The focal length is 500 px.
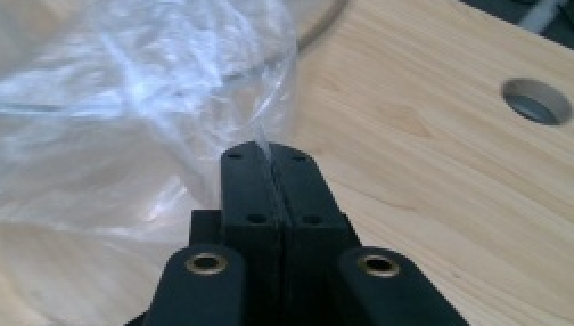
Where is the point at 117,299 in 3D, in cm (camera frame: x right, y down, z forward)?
(-8.3, 6.7, 23.4)

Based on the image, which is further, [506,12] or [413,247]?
[506,12]

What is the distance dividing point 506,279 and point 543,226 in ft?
0.16

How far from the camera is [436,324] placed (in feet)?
0.20

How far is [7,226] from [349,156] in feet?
0.67

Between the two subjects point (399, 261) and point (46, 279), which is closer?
point (399, 261)

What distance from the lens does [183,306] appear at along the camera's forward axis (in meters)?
0.06

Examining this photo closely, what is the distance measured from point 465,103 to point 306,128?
12.1 cm

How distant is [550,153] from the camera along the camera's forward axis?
348mm

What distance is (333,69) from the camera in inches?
14.63

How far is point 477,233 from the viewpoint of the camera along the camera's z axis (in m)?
0.30

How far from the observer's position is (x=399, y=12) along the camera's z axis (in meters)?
0.43

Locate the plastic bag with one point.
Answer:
(55,49)

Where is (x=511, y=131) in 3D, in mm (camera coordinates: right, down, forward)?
(150, -22, 357)

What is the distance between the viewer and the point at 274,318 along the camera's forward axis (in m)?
0.08

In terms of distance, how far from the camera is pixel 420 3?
0.45 meters

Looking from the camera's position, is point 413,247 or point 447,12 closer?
point 413,247

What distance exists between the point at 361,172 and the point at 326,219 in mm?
235
